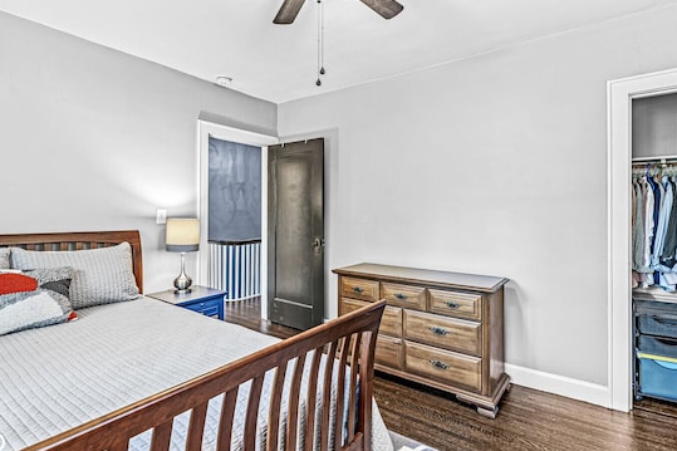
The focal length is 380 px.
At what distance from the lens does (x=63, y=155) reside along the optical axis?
2766mm

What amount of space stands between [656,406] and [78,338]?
354cm

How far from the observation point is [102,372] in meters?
1.51

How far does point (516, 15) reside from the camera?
245cm

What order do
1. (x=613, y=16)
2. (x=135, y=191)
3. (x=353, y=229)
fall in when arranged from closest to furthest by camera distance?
(x=613, y=16) < (x=135, y=191) < (x=353, y=229)

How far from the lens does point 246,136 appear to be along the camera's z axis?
413 centimetres

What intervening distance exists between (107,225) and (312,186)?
1933mm

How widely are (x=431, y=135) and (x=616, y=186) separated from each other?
1422mm

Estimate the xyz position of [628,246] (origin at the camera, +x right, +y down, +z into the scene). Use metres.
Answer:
(1.91, 0.14, 2.52)

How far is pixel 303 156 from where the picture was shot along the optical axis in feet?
13.7

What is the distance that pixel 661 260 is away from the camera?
2835 mm

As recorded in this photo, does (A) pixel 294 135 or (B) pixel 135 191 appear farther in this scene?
(A) pixel 294 135

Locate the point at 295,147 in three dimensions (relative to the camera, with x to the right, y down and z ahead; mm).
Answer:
(-474, -871, 4220)

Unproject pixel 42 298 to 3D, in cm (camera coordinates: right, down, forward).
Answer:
(-156, 38, 204)

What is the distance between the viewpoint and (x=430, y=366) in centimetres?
281

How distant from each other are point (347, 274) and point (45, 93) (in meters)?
2.59

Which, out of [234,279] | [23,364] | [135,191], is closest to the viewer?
[23,364]

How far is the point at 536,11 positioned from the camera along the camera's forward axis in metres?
2.41

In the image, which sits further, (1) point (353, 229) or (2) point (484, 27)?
(1) point (353, 229)

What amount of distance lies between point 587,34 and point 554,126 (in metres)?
0.65

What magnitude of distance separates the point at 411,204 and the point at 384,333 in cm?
117

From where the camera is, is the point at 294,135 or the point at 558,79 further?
the point at 294,135

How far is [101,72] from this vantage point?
2.93 meters
